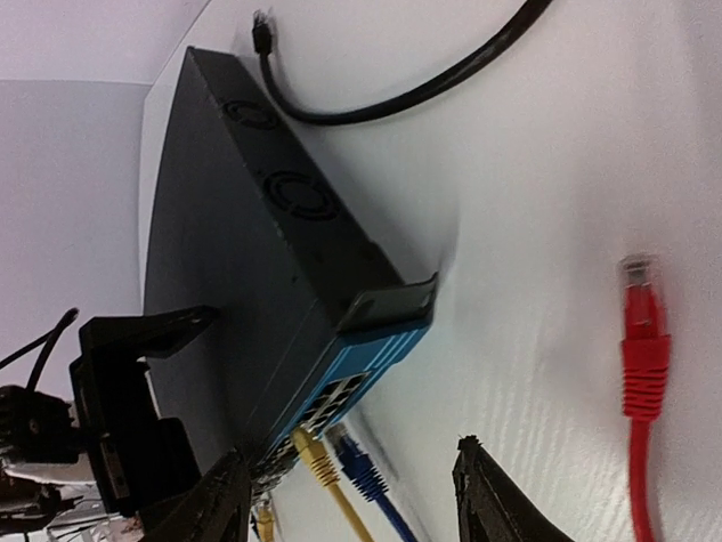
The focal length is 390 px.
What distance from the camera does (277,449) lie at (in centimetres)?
18.5

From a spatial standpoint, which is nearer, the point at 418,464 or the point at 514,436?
the point at 514,436

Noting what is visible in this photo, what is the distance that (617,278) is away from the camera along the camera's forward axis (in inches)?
3.75

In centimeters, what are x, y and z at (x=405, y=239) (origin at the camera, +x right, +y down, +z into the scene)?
(1.8, -1.3, 16.0)

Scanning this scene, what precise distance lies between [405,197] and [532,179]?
57mm

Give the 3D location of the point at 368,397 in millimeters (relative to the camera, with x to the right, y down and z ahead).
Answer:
(4, 61, 184)

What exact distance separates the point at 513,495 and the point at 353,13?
21.4 cm

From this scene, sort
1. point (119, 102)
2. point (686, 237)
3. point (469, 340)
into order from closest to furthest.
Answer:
point (686, 237) < point (469, 340) < point (119, 102)

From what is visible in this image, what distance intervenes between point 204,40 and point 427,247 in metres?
0.402

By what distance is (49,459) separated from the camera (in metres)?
0.124

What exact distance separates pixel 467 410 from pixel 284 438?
9.0 centimetres

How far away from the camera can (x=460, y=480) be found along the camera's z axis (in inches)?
3.62

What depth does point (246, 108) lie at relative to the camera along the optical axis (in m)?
0.218

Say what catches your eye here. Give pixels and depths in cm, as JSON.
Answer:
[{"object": "bent mounting ear", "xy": [386, 307], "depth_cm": 13.1}, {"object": "blue plug", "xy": [351, 461], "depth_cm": 17.8}]

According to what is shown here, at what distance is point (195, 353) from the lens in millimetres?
267

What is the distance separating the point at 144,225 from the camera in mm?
693

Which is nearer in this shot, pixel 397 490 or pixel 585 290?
pixel 585 290

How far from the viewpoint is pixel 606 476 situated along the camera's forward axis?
9.5 cm
